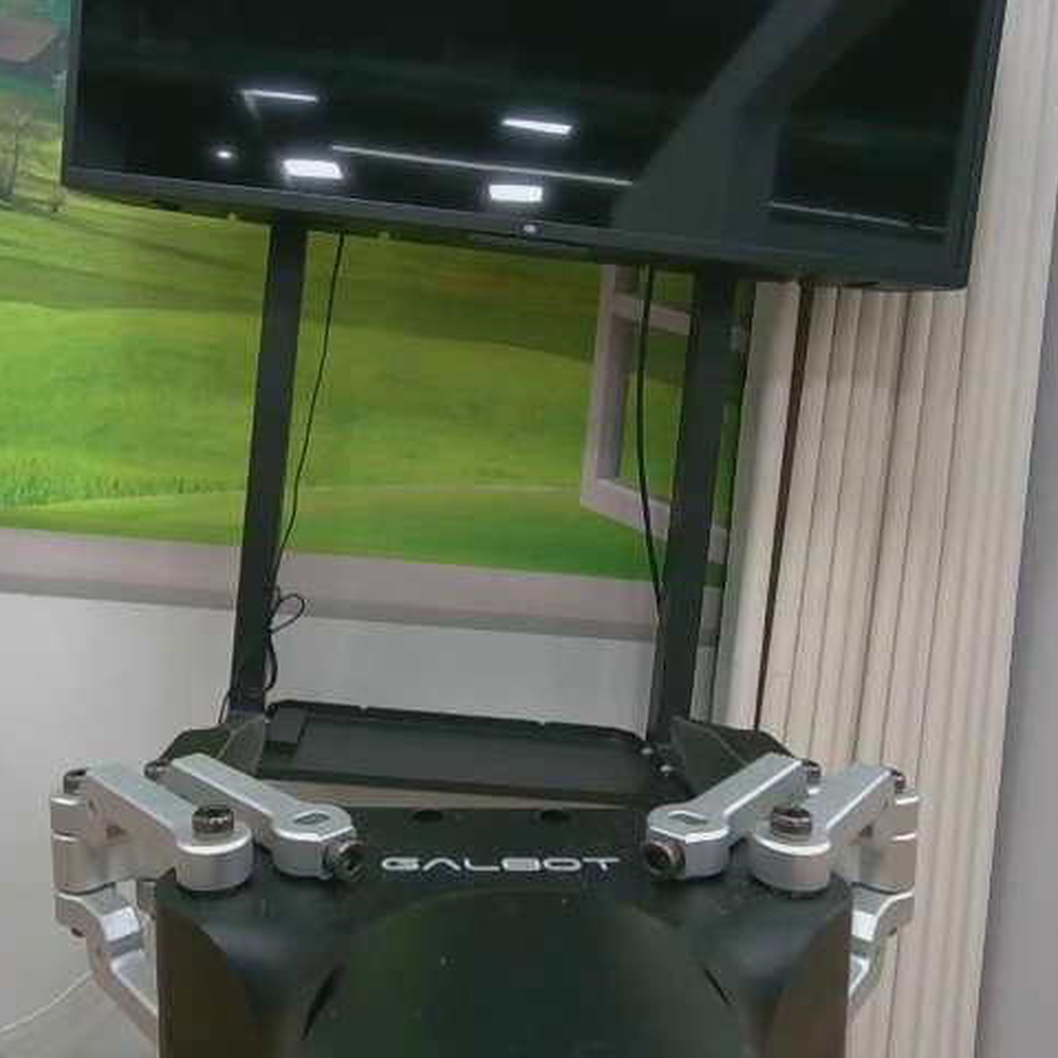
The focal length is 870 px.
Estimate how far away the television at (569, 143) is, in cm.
91.1
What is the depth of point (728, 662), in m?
1.098
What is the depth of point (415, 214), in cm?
89.1
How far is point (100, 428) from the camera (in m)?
1.108
